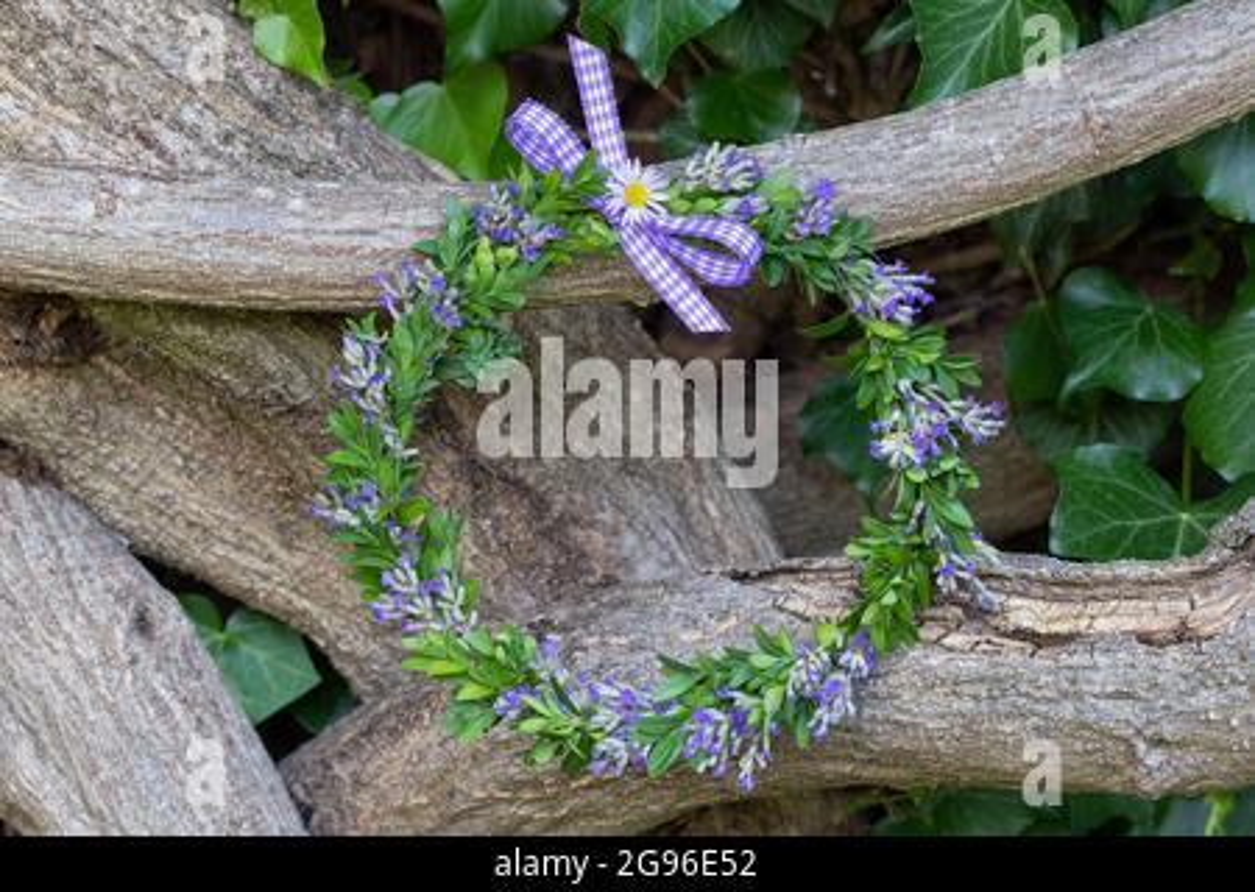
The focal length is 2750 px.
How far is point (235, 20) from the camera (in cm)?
98.0
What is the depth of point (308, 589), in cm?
105.0
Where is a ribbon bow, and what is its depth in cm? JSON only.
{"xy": [645, 224], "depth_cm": 91.1}
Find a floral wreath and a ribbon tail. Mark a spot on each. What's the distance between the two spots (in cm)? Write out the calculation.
Floral wreath: at (472, 338), depth ~ 93.0 cm
Ribbon tail: at (598, 101), depth ~ 92.1 cm
Difference in the image plane ~ 9.0 cm
Depth difference = 93.0 - 92.1 = 0.9 cm
Straight-line distance = sqrt(difference in the image plane**2 + depth difference**2) = sqrt(9.0**2 + 0.9**2) = 9.0 cm
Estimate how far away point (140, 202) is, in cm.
91.3
